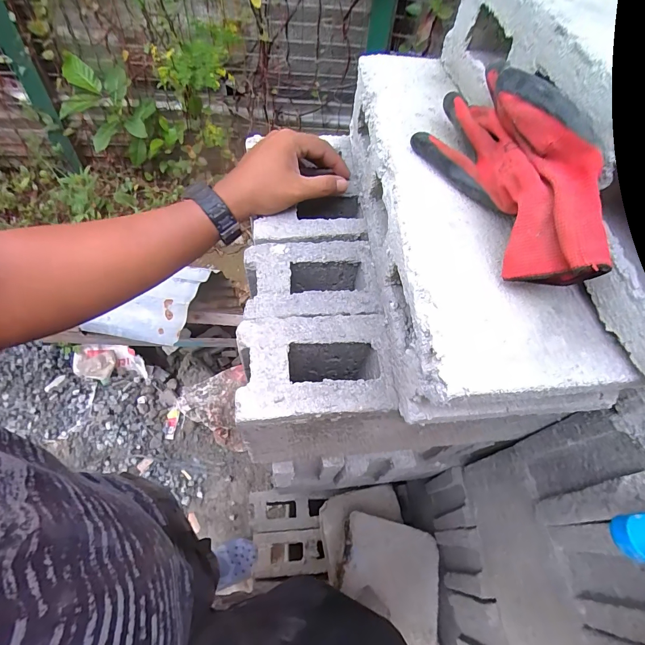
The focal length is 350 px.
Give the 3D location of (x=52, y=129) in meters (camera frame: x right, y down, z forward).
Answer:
(-1.060, -0.759, 1.370)

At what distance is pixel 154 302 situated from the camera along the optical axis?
3.047 ft

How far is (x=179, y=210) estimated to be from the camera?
0.364 meters

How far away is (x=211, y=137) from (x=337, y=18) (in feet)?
1.920

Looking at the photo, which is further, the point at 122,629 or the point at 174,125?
the point at 174,125

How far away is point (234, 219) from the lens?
1.254 ft

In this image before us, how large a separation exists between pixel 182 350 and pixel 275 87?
106.7 centimetres

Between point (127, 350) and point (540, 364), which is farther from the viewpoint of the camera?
point (127, 350)

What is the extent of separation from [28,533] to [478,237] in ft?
1.191

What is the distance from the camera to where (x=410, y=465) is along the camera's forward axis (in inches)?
18.51

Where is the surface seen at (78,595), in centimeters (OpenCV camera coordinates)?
(-15.9, 17.8, 22.7)

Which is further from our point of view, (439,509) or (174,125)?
(174,125)

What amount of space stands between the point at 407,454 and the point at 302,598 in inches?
11.87

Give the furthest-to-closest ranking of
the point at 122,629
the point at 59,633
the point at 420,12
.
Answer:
1. the point at 420,12
2. the point at 122,629
3. the point at 59,633

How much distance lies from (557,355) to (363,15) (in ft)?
4.533

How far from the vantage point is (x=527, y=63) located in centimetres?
27.1

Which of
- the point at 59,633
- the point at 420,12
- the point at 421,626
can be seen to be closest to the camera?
the point at 59,633

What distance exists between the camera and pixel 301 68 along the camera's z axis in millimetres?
1313

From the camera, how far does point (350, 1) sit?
1.100 m

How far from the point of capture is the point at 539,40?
0.841ft

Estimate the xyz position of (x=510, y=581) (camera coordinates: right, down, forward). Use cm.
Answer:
(27.6, 38.2, 51.4)

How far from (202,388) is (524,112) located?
1.257 metres

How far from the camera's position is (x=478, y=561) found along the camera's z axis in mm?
582
